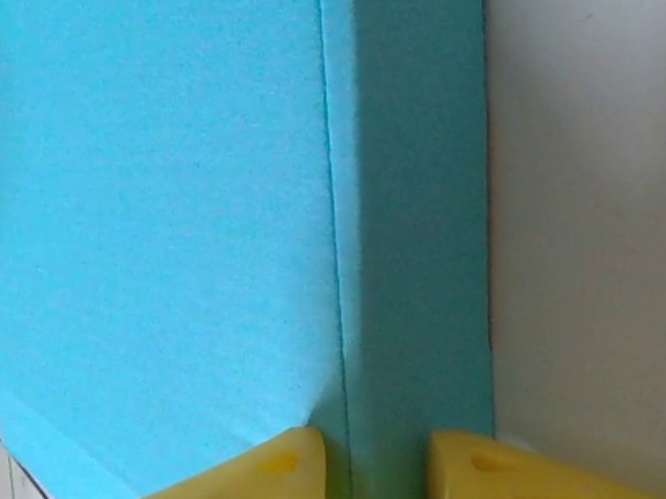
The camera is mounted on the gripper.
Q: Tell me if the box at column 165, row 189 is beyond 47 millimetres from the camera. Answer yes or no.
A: Yes.
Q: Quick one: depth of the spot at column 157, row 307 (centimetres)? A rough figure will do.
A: 12 centimetres.
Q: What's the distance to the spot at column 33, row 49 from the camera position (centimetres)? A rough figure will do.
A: 15 centimetres.
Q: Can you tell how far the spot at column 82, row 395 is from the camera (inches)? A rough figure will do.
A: 7 inches.
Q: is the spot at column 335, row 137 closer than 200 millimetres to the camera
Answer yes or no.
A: Yes.
